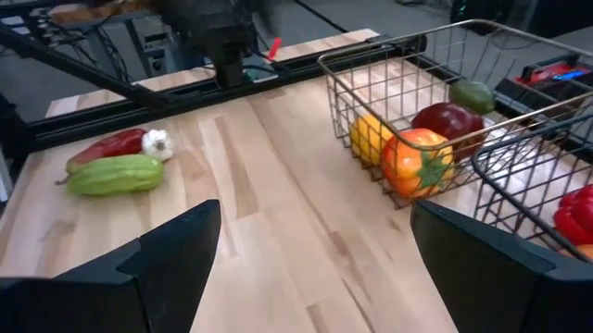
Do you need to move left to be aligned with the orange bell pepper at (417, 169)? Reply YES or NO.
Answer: NO.
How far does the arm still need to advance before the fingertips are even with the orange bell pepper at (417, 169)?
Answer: 20.1 centimetres.
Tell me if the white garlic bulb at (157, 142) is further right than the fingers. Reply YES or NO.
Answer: NO.
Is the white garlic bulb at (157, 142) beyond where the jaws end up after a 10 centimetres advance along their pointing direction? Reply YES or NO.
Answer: YES.
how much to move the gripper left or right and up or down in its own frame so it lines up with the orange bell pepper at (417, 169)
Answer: Right by 11.7 centimetres and down by 6.1 centimetres.
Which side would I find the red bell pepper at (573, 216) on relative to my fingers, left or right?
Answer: Right.
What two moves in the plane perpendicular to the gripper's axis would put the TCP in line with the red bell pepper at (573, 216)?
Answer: Right by 23.9 centimetres and down by 8.3 centimetres.
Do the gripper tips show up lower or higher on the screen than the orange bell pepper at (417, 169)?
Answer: Lower.
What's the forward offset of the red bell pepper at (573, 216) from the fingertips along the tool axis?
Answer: 14.1 centimetres.
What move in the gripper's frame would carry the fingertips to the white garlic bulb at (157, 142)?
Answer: Left by 20.6 centimetres, down by 6.5 centimetres and forward by 31.4 centimetres.
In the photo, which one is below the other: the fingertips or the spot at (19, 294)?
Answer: The spot at (19, 294).
